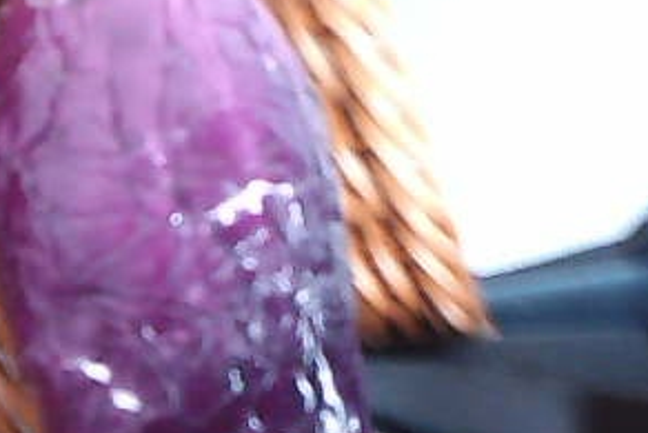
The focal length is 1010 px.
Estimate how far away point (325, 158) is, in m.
0.094
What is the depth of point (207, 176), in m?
0.084
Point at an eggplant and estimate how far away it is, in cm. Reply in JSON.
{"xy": [178, 307], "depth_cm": 8.5}
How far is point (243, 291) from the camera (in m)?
0.086
